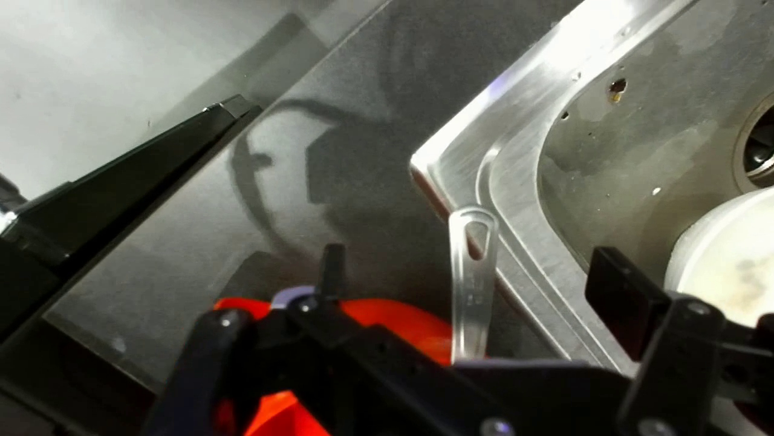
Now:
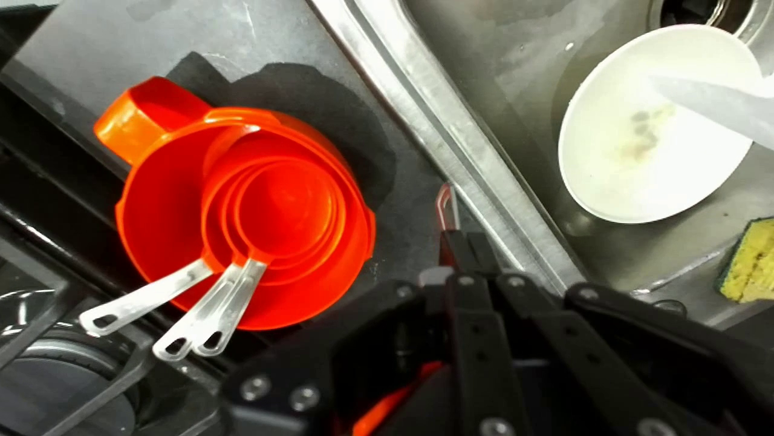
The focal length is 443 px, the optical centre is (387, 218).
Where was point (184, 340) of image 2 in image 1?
out of view
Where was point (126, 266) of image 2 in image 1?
out of view
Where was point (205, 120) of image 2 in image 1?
hidden
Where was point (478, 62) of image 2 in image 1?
[563, 212]
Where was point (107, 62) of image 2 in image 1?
[187, 289]
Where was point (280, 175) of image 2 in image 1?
hidden
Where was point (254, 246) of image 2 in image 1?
out of view
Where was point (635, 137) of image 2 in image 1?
[742, 285]
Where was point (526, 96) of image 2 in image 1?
[613, 242]
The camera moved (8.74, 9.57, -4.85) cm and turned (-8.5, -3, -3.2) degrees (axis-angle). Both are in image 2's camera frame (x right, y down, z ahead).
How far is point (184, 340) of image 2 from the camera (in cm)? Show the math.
Match in image 1: out of view, so can't triangulate
Estimated depth: about 28.7 cm
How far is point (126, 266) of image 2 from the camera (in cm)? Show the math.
Match in image 1: out of view, so can't triangulate
Estimated depth: about 29.1 cm
